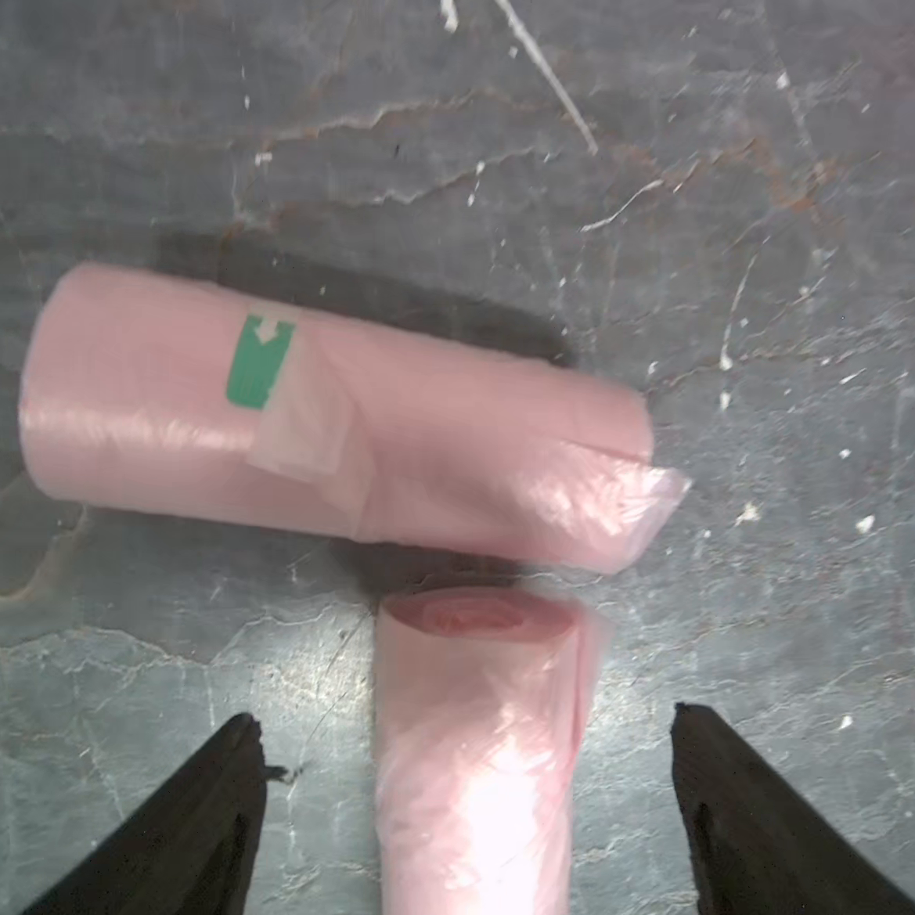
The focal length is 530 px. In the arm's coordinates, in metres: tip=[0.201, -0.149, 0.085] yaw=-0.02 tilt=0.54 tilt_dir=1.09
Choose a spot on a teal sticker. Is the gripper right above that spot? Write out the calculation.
Teal sticker: at (261, 350)
Where the gripper would land: (441, 683)
Offset right in the picture ~ -0.038 m
Offset up in the picture ~ 0.070 m
Picture right, in the arm's axes = (cos(yaw), sin(yaw)) = (cos(-0.02), sin(-0.02)) = (1.000, -0.020)
Picture up, in the arm's axes = (-sin(yaw), cos(yaw)) = (0.020, 1.000)
Move = offset right * picture right + offset up * picture up = -0.038 * (1.000, -0.020) + 0.070 * (0.020, 1.000) = (-0.037, 0.071) m
Goal = tip + move = (0.201, -0.149) + (-0.037, 0.071) = (0.164, -0.078) m
Length of the move = sqrt((-0.037)**2 + 0.071**2) = 0.080 m
Lined up (within 0.02 m)? 0.080 >= 0.02, so no
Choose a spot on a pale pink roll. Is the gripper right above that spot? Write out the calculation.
Pale pink roll: at (485, 657)
Where the gripper would land: (441, 683)
Offset right in the picture ~ 0.010 m
Offset up in the picture ~ 0.006 m
Picture right, in the arm's axes = (cos(yaw), sin(yaw)) = (cos(-0.02), sin(-0.02)) = (1.000, -0.020)
Picture up, in the arm's axes = (-sin(yaw), cos(yaw)) = (0.020, 1.000)
Move = offset right * picture right + offset up * picture up = 0.010 * (1.000, -0.020) + 0.006 * (0.020, 1.000) = (0.010, 0.006) m
Goal = tip + move = (0.201, -0.149) + (0.010, 0.006) = (0.211, -0.143) m
Length of the move = sqrt(0.010**2 + 0.006**2) = 0.012 m
Lined up (within 0.02 m)? 0.012 < 0.02, so yes
